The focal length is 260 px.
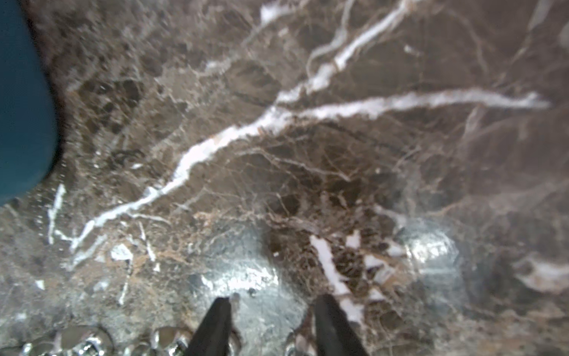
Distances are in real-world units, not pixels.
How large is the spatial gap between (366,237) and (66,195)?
0.163 metres

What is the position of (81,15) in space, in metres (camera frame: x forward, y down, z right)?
(0.121, -0.078, -0.104)

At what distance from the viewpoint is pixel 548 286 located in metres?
0.098

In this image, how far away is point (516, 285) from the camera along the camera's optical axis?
0.328ft

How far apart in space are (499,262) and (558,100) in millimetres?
55

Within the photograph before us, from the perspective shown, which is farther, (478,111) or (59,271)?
(59,271)

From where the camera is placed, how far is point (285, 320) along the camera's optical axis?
122 millimetres

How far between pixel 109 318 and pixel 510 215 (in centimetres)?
20.0

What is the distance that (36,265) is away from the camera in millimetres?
153

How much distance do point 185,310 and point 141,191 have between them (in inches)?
2.46

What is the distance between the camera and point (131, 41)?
4.61 inches

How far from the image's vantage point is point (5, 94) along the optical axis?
0.104 meters

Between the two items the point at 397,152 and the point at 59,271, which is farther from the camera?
the point at 59,271

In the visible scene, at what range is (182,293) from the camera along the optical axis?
5.20 inches

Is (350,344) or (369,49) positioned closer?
(350,344)

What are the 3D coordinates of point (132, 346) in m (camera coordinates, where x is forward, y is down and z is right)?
(0.139, 0.087, -0.084)

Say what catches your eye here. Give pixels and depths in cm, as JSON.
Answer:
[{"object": "dark brown marble-patterned worktop", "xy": [380, 134], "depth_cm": 10.1}]

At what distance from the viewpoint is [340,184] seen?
0.353 feet
